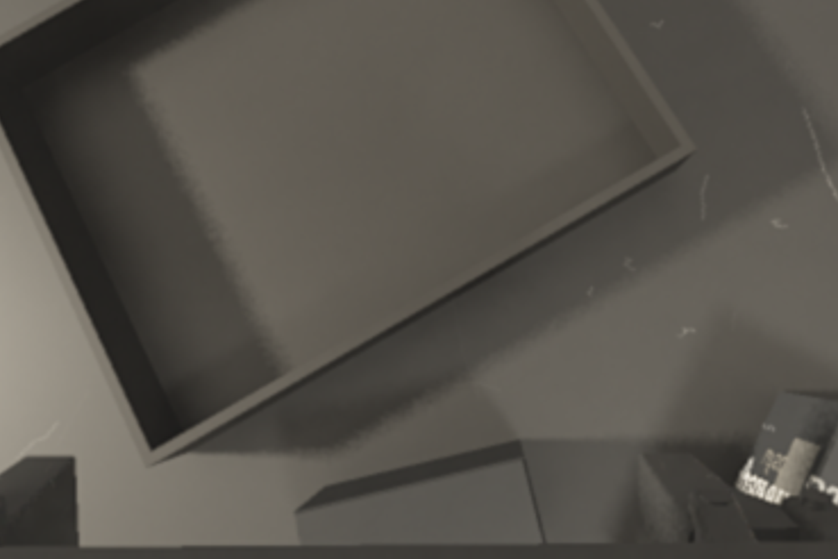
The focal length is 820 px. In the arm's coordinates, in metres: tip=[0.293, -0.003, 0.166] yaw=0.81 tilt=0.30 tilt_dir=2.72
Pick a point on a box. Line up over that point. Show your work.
Box: at (430, 503)
Where the gripper would land: (421, 435)
Offset right in the image ≈ 0.007 m
Offset up in the image ≈ -0.013 m
Image right, in the arm's axes = (cos(yaw), sin(yaw)) = (cos(0.81), sin(0.81)) = (0.689, 0.724)
Image up, in the arm's axes = (-sin(yaw), cos(yaw)) = (-0.724, 0.689)
Move = offset right × image right + offset up × image up = 0.007 × (0.689, 0.724) + (-0.013) × (-0.724, 0.689) = (0.014, -0.004) m
Target = tip + move = (0.293, -0.003) + (0.014, -0.004) = (0.307, -0.007) m
Length of the move = √(0.014² + (-0.004)²) = 0.015 m
Already lined up (within 0.02 m)? 0.015 < 0.02, so yes
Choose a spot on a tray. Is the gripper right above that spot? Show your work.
Tray: at (316, 121)
Where the gripper would land: (421, 435)
Offset right in the image ≈ -0.036 m
Offset up in the image ≈ 0.105 m
Image right, in the arm's axes = (cos(yaw), sin(yaw)) = (cos(0.81), sin(0.81)) = (0.689, 0.724)
Image up, in the arm's axes = (-sin(yaw), cos(yaw)) = (-0.724, 0.689)
Move = offset right × image right + offset up × image up = -0.036 × (0.689, 0.724) + 0.105 × (-0.724, 0.689) = (-0.101, 0.046) m
Target = tip + move = (0.293, -0.003) + (-0.101, 0.046) = (0.192, 0.043) m
Length of the move = √((-0.101)² + 0.046²) = 0.111 m
Lined up (within 0.02 m)? 0.111 ≥ 0.02, so no
